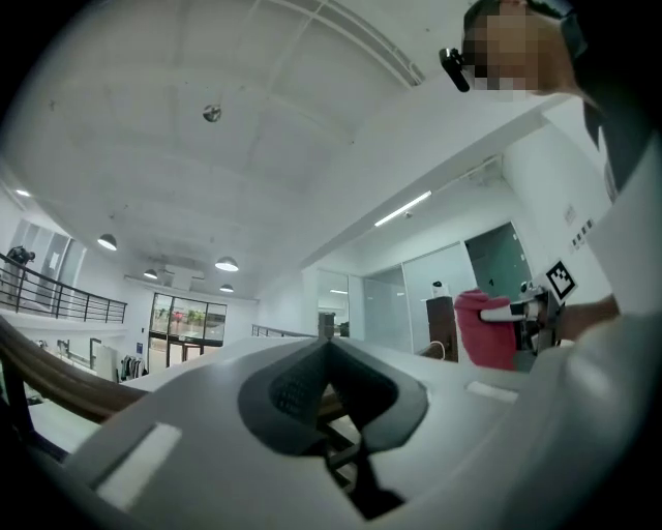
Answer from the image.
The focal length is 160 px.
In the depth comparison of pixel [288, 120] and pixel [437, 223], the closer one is pixel [288, 120].
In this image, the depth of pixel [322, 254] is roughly 2.11 m.
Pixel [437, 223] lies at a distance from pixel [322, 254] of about 2.12 m.
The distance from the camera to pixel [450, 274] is 2.09 m.
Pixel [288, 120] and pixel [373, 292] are 3.43 m apart.
